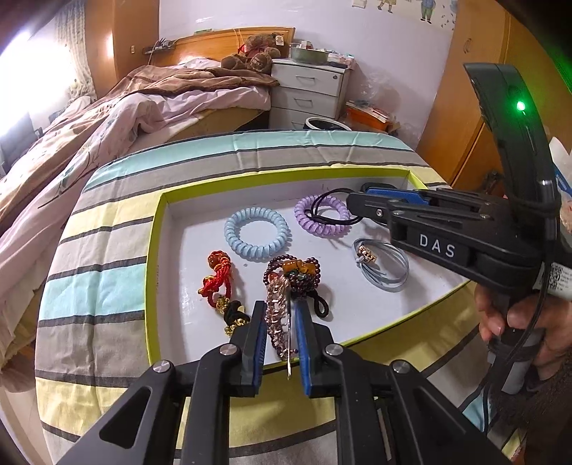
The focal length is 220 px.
<question>distance camera pixel (135,92)
Use millimeters. Number only.</question>
<answer>489</answer>
<question>does pixel (195,219) sit further than 290mm away from the lens</question>
<answer>nope</answer>
<question>which one is more distant pixel (183,113) or pixel (113,197)</question>
<answer>pixel (183,113)</answer>
